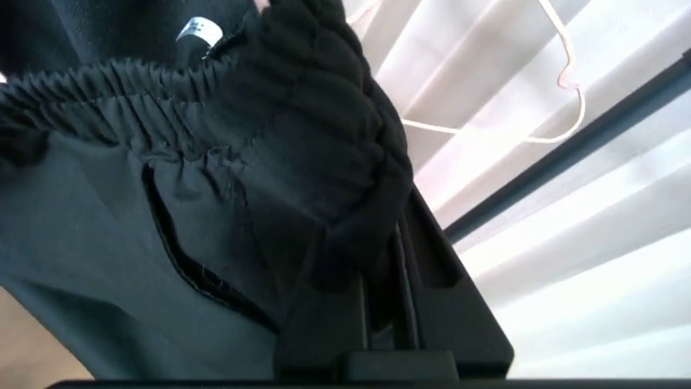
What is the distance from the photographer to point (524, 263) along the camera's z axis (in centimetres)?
85.2

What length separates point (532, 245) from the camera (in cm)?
81.4

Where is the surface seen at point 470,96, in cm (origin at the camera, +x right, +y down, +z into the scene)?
(26.3, -20.5, 71.8)

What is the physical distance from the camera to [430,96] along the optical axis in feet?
2.491

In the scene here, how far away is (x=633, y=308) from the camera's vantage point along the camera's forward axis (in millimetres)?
773

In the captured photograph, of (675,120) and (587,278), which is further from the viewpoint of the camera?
(587,278)

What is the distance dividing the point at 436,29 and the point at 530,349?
0.928 m

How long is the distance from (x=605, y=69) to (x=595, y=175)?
0.660 feet

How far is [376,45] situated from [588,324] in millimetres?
858

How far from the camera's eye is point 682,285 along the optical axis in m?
0.691

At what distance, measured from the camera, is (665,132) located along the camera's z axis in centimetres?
57.0

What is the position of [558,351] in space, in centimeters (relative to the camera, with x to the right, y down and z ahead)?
(60.6, 44.2, 96.3)

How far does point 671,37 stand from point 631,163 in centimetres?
21.6

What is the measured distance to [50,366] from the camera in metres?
0.838

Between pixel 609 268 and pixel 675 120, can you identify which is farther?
pixel 609 268

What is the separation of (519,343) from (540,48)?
81.2 cm

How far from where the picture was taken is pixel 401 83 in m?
0.774

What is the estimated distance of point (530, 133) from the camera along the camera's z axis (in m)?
0.694

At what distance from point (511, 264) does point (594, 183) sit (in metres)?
0.292

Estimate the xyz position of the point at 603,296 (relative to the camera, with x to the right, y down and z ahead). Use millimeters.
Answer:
(604, 236, 795)
